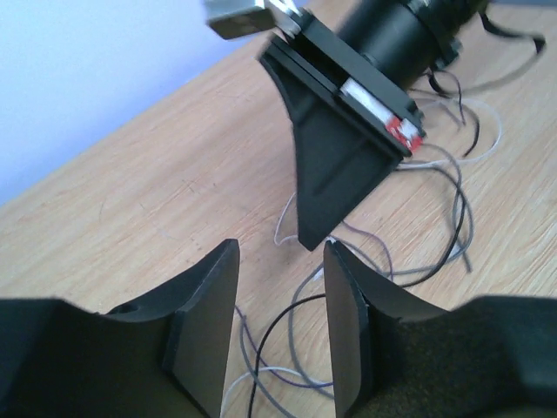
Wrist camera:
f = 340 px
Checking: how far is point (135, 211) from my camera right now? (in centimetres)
42.1 cm.
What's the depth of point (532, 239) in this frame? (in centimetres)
Roughly 27.1 cm from the viewpoint.
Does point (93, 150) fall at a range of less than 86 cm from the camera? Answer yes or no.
Yes
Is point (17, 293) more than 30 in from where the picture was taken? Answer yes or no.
No
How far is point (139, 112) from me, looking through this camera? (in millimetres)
621 mm or so.
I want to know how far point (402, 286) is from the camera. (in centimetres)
The depth is 27.5 cm.
